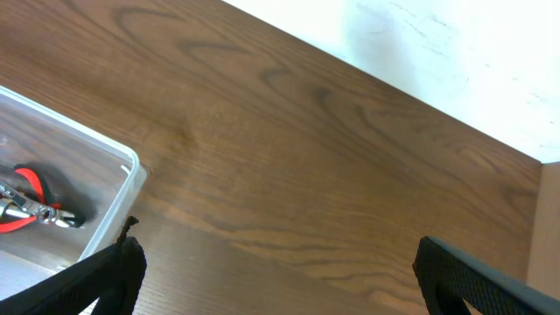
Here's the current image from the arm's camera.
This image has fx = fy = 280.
camera range to the spot at (138, 189) ... 39.1 cm
nearer of the spot at (309, 160) and the spot at (225, 276) ... the spot at (225, 276)
distance camera to the spot at (376, 79) ... 50.6 cm
range to the spot at (445, 145) ... 50.7 cm
